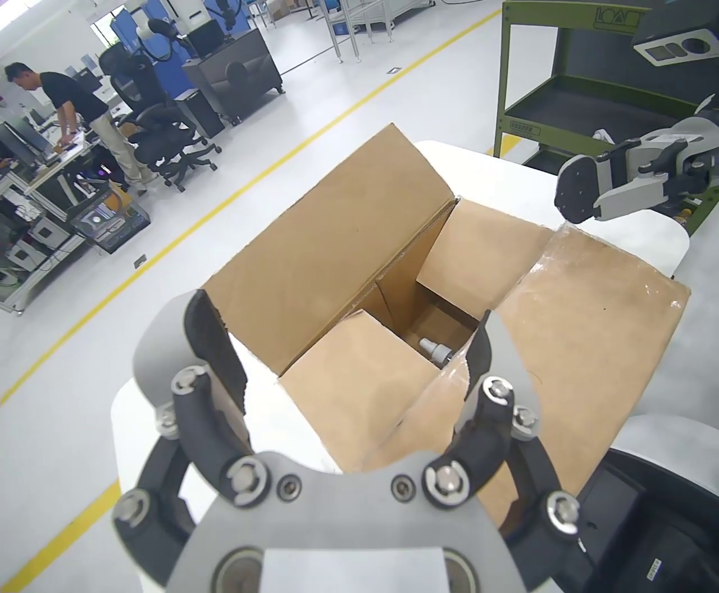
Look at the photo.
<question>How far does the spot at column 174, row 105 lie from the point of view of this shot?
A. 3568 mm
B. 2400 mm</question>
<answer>B.</answer>
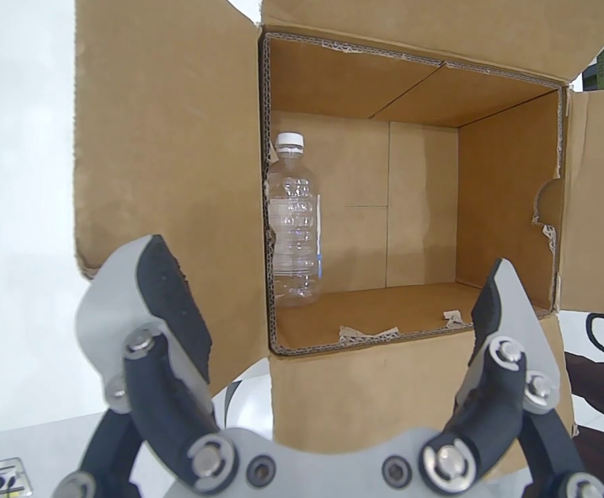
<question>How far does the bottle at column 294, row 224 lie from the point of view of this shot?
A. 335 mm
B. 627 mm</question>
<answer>A.</answer>
